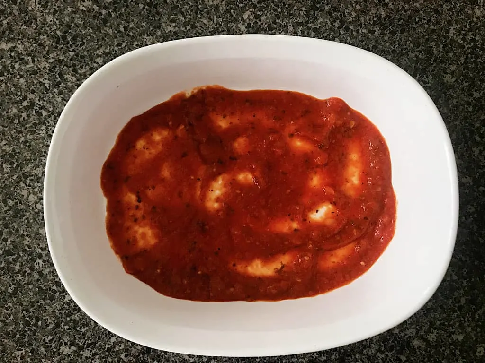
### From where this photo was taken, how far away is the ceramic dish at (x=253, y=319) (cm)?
41.0 centimeters

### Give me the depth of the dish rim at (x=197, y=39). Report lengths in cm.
38.8 centimeters

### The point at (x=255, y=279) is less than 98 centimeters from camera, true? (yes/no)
yes

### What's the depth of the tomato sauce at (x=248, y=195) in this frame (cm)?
43.2 centimeters

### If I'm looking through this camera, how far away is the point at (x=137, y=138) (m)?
0.433 meters

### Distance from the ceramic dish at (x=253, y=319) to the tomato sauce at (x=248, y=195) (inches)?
3.6 inches

